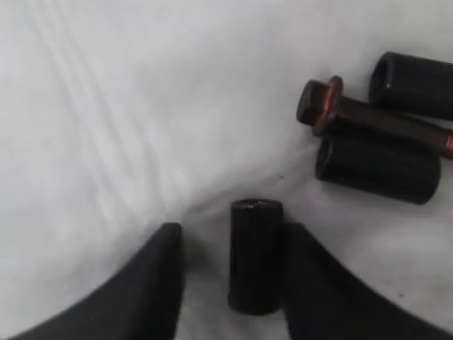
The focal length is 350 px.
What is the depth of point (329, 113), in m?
0.111
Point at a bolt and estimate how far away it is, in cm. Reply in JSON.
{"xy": [323, 109], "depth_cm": 11.3}
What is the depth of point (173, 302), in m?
0.102
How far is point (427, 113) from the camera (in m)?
0.113
